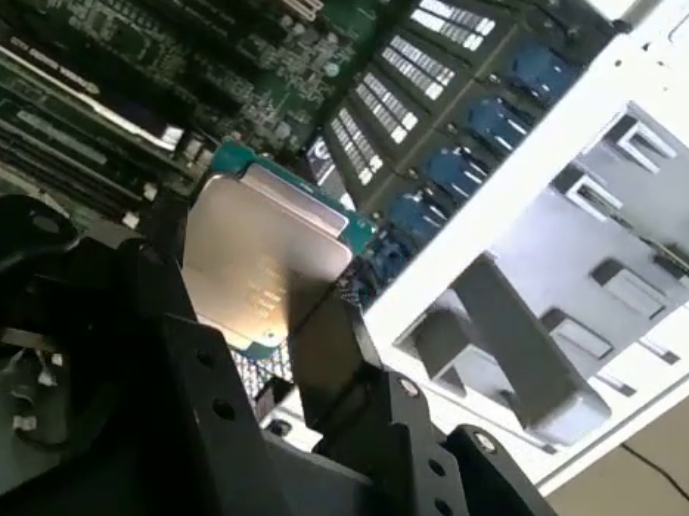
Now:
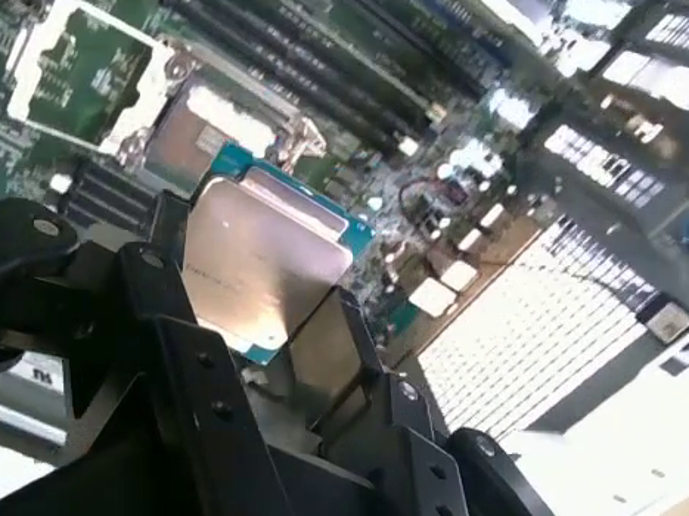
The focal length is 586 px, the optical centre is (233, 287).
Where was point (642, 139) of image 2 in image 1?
hidden
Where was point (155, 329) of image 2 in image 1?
on the gripper
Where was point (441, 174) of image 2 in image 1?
hidden
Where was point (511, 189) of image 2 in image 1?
hidden
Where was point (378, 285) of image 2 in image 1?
hidden
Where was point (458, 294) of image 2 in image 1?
hidden
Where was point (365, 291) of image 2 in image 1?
hidden
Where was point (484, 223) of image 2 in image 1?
hidden
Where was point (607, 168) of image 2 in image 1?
hidden
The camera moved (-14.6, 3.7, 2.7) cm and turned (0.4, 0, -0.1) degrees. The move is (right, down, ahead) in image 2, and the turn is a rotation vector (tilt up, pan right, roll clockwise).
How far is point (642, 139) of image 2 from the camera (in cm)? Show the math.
In image 1: hidden, so can't triangulate
Depth by eye ≈ 24.8 cm
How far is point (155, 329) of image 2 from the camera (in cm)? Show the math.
In image 1: it moves with the camera, so can't triangulate
Depth by eye ≈ 8.8 cm
